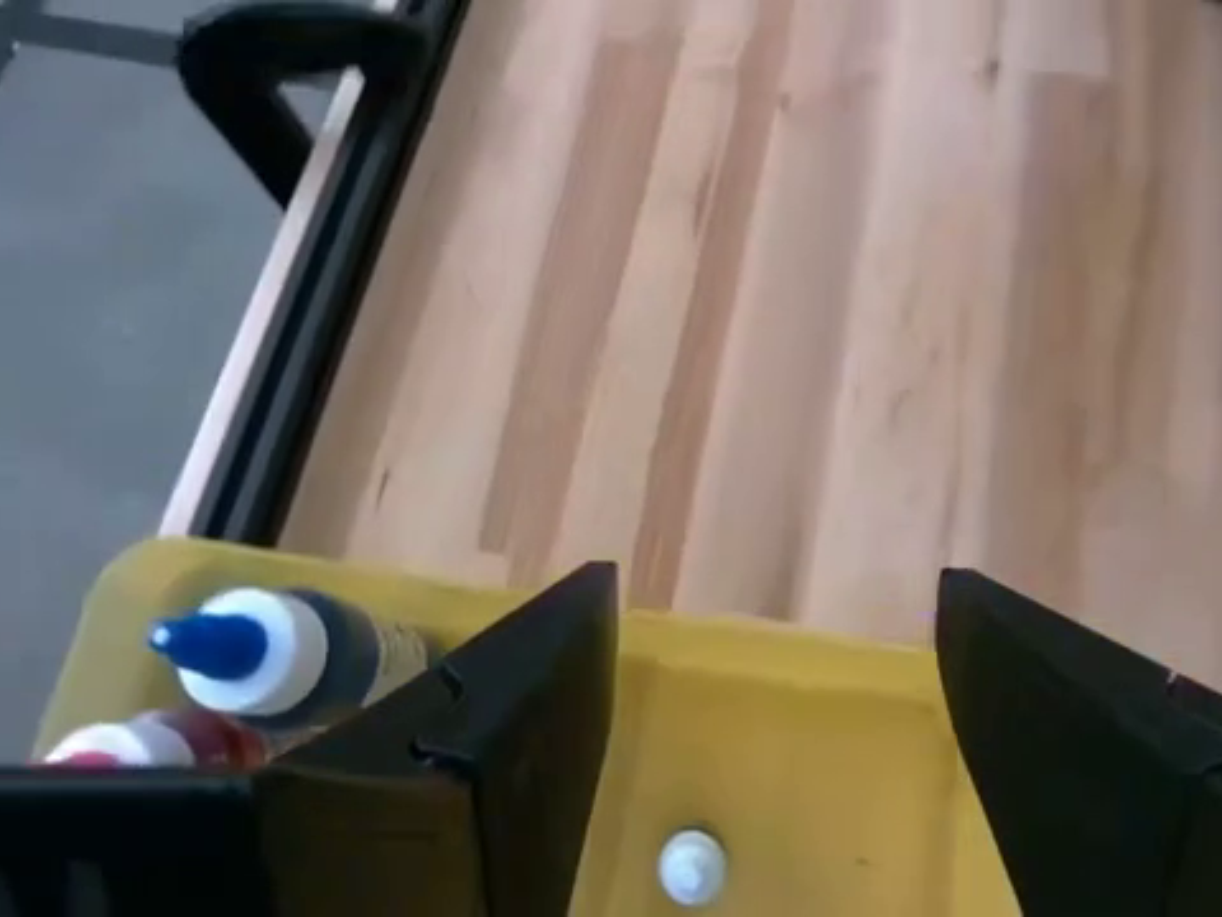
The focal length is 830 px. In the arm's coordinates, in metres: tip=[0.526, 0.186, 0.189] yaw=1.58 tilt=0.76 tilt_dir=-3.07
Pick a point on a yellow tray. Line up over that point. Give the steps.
Yellow tray: pixel (782, 742)
Going straight down, the gripper lands at: (785, 736)
Error right in the image ≈ -0.001 m
Error up in the image ≈ -0.002 m
Image right, in the arm's axes = (cos(yaw), sin(yaw)) = (cos(1.58), sin(1.58)) = (-0.009, 1.000)
Image up, in the arm's axes = (-sin(yaw), cos(yaw)) = (-1.000, -0.009)
Move = error right × image right + error up × image up = -0.001 × (-0.009, 1.000) + (-0.002) × (-1.000, -0.009) = (0.002, -0.001) m
Target = tip + move = (0.526, 0.186) + (0.002, -0.001) = (0.528, 0.185) m
Length of the move = √(0.002² + (-0.001)²) = 0.002 m
Lined up to begin with (within 0.02 m)? 0.002 < 0.02, so yes
